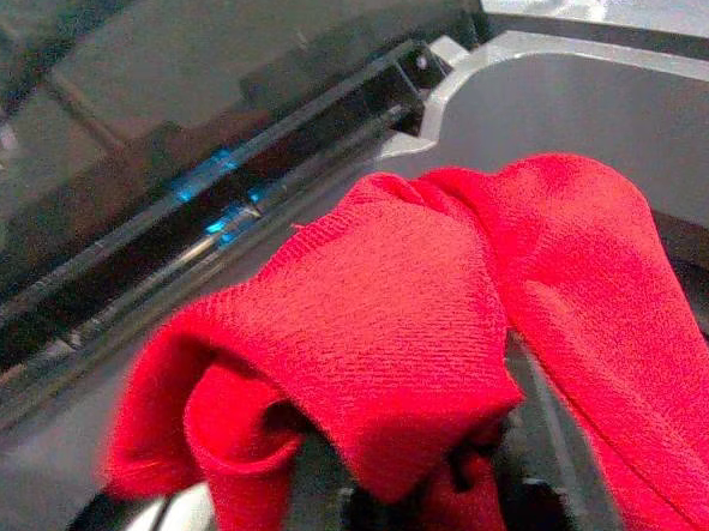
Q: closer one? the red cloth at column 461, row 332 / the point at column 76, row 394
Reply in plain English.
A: Out of the red cloth at column 461, row 332 and the point at column 76, row 394, closest to the camera is the red cloth at column 461, row 332.
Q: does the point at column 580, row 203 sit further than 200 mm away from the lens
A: no
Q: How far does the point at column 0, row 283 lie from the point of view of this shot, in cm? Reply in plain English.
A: The range from the camera to the point at column 0, row 283 is 21.8 cm.
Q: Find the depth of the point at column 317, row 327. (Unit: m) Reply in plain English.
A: Relative to the camera, the point at column 317, row 327 sits at a depth of 0.063 m.
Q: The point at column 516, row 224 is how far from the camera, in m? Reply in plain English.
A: The point at column 516, row 224 sits 0.104 m from the camera.
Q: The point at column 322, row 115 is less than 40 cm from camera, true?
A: yes
